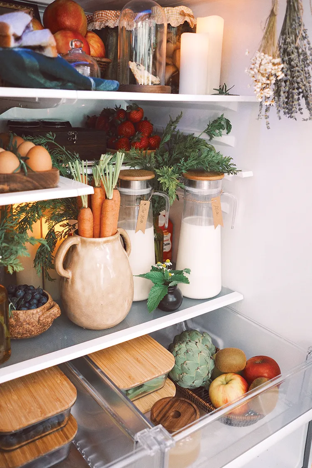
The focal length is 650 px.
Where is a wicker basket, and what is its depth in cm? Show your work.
Position in the image: (209, 407)
Edges: (173, 382), (254, 423)
Size in pixels = √((254 - 173)² + (423 - 382)²) = 91 px
Actual size ≈ 18.5 cm
Distance = focal length · actual size / size in pixels = 650 · 18.5 / 91 = 132.1 cm
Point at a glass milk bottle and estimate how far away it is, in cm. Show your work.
Position in the image: (128, 221)
Edges: (135, 169), (142, 300)
Size in pixels = √((142 - 135)² + (300 - 169)²) = 131 px
Actual size ≈ 27.6 cm
Distance = focal length · actual size / size in pixels = 650 · 27.6 / 131 = 136.9 cm
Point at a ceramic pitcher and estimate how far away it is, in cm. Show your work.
Position in the image: (95, 280)
Edges: (93, 238), (98, 328)
Size in pixels = √((98 - 93)² + (328 - 238)²) = 90 px
Actual size ≈ 17.2 cm
Distance = focal length · actual size / size in pixels = 650 · 17.2 / 90 = 124.2 cm
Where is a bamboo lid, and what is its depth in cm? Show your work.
Position in the image: (134, 362)
Edges: (96, 364), (174, 358)
Size in pixels = √((174 - 96)² + (364 - 358)²) = 78 px
Actual size ≈ 16.0 cm
Distance = focal length · actual size / size in pixels = 650 · 16.0 / 78 = 133.3 cm
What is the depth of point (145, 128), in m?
1.456
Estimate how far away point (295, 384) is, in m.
1.267
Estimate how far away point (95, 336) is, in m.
1.260
